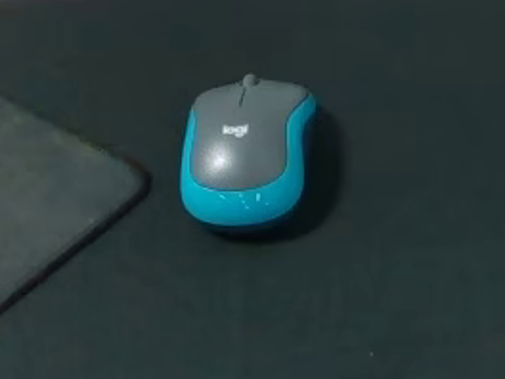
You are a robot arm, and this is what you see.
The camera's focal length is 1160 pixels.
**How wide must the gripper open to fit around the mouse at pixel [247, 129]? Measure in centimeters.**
5.5 centimetres

